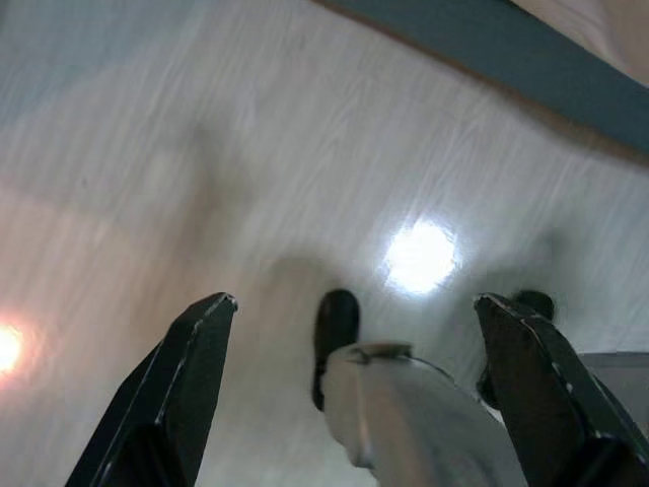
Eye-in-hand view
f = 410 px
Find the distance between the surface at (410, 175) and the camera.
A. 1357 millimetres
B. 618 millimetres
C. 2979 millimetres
B. 618 millimetres

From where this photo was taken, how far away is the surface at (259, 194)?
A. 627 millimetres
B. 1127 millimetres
A. 627 millimetres

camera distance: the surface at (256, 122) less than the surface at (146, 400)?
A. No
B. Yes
A. No

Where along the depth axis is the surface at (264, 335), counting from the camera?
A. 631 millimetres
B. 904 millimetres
A. 631 millimetres

